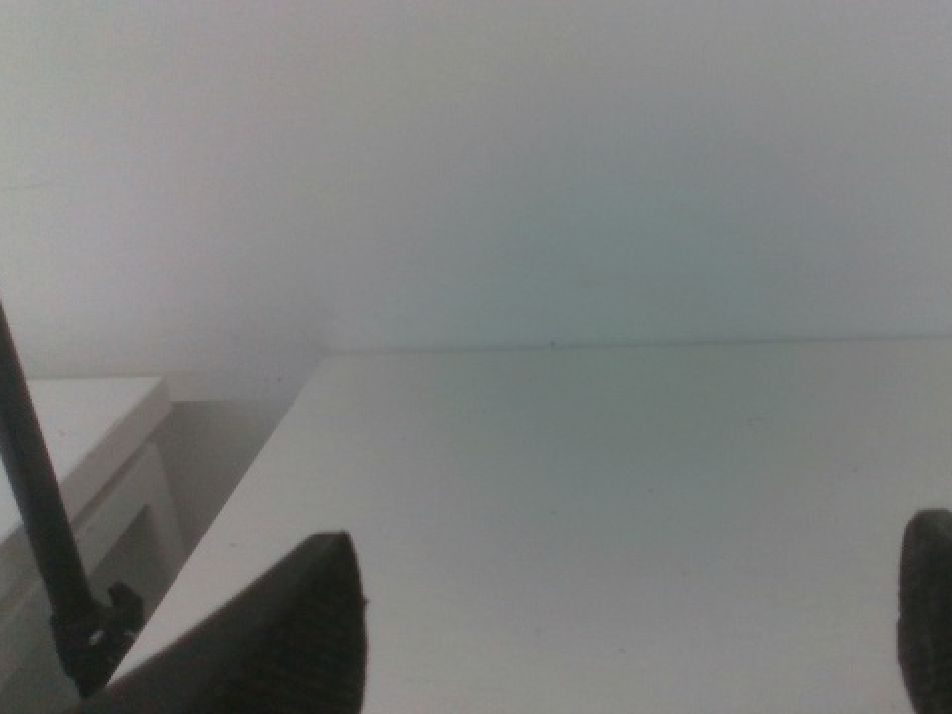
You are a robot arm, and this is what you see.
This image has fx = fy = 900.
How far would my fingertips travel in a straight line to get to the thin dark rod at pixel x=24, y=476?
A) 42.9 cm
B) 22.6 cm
A)

